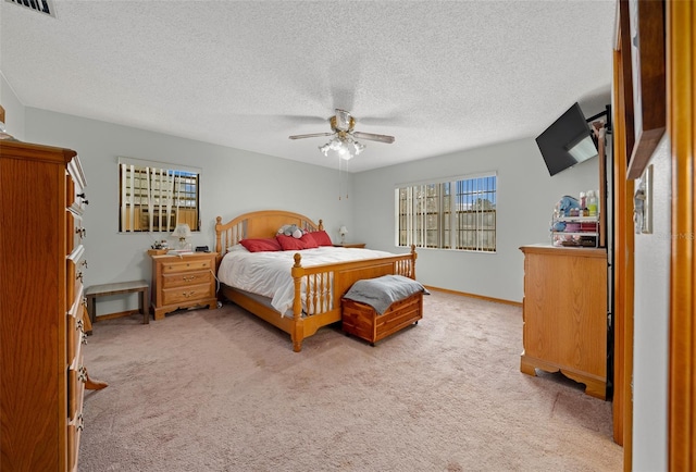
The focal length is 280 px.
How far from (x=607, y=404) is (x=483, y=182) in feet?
11.4

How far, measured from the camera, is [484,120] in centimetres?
332

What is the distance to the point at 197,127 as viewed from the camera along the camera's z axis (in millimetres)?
3668

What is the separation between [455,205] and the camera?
4938 mm

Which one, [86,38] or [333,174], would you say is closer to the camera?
[86,38]

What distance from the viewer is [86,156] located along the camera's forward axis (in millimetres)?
3385

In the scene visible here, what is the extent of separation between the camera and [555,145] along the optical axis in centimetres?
312

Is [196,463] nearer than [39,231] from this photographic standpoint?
No

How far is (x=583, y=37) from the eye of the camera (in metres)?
1.87

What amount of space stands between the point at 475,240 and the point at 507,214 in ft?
2.20

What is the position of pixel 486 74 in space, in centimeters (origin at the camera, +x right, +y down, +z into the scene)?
(117, -136, 232)

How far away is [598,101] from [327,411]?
12.5 ft

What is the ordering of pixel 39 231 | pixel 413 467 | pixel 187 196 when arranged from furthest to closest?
pixel 187 196, pixel 413 467, pixel 39 231

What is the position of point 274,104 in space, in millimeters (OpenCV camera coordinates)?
(-780, -1393, 2936)

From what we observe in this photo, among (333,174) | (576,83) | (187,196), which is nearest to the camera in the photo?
(576,83)

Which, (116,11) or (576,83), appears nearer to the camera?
(116,11)

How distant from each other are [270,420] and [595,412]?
2.05 metres

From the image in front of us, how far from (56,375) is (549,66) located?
3.47m

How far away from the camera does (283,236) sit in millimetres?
4723

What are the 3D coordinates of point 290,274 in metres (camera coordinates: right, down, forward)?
(-0.57, 0.38, 2.74)

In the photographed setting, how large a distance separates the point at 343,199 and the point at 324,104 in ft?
11.8

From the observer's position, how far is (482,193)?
4625 mm

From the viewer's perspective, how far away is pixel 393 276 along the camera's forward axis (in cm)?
322
